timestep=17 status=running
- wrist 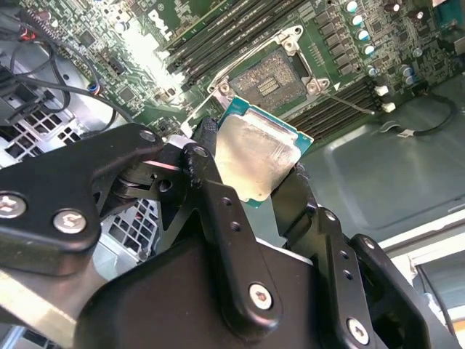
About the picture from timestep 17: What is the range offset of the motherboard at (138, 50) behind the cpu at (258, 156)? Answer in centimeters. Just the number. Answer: 12.4
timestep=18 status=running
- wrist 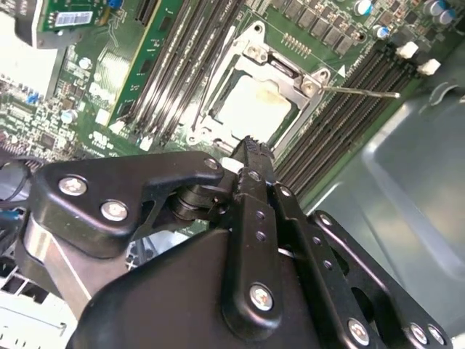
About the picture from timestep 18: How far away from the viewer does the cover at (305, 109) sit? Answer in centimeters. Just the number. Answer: 21.3
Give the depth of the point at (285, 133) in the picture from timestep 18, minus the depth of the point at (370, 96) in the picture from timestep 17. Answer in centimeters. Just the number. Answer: -5.8
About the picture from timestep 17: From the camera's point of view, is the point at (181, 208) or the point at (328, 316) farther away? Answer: point at (181, 208)
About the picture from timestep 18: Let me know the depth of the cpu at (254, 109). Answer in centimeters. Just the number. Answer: 21.0
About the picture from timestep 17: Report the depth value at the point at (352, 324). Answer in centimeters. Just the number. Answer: 6.8
